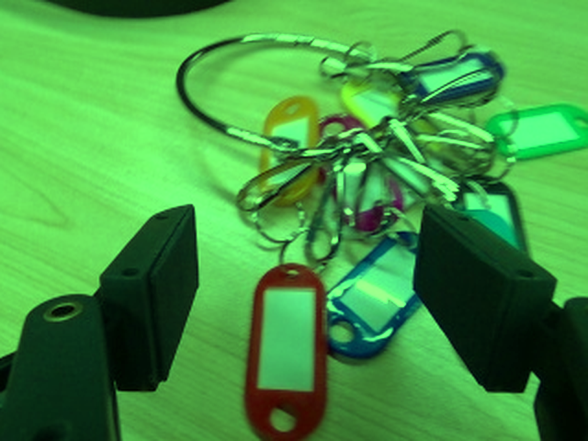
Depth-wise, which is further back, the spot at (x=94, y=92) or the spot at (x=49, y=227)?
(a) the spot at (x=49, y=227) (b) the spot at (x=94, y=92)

b

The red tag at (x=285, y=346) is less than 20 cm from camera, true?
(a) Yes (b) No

a

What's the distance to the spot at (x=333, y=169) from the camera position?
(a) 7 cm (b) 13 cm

b

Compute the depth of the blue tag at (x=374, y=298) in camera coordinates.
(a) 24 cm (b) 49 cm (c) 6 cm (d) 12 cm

d

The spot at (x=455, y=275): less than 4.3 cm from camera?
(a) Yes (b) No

b

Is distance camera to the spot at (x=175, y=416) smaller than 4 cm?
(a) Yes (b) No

b

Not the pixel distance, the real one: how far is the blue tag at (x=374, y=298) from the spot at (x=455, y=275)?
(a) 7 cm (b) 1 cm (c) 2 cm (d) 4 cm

d

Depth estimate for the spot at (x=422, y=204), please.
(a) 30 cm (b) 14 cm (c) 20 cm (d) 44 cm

b

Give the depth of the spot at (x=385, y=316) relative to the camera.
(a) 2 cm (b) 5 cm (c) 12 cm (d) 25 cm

c

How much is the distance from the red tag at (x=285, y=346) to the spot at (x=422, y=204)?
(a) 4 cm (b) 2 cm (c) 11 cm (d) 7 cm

d

